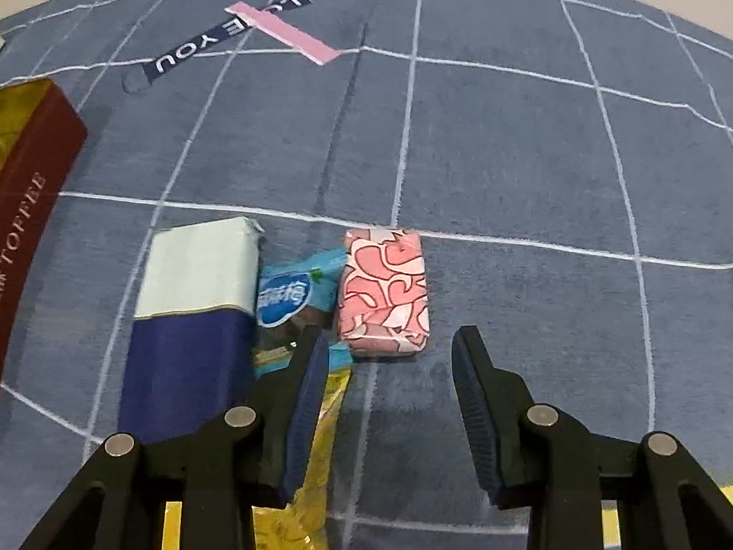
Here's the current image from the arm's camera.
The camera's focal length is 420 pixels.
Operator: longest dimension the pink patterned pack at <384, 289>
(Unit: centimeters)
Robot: 5.0
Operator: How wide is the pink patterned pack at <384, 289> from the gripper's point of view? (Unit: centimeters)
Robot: 3.2
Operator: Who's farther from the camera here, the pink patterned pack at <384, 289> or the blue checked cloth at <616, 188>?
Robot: blue checked cloth
